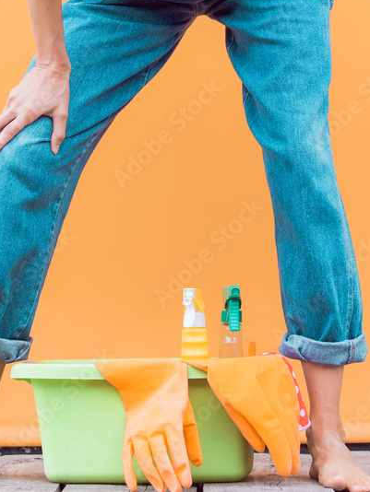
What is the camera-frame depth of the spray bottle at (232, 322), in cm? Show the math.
Opposite edges: (227, 285), (231, 357)
Actual size parallel to the image plane ≈ 12.9 cm
Size in the image = √((231 - 227)² + (357 - 285)²) = 72 px
Focal length ≈ 2900 px
Depth = focal length × actual size / size in the image = 2900 × 12.9 / 72 = 519.6 cm
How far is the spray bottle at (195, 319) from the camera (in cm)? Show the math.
Opposite edges: (195, 288), (195, 359)
Actual size parallel to the image plane ≈ 12.7 cm
Size in the image = 359 - 288 = 71 px
Depth = focal length × actual size / size in the image = 2900 × 12.7 / 71 = 518.7 cm
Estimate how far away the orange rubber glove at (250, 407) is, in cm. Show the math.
Opposite edges: (210, 359), (298, 472)
Actual size parallel to the image plane ≈ 23.7 cm
Size in the image = √((298 - 210)² + (472 - 359)²) = 143 px
Depth = focal length × actual size / size in the image = 2900 × 23.7 / 143 = 480.6 cm
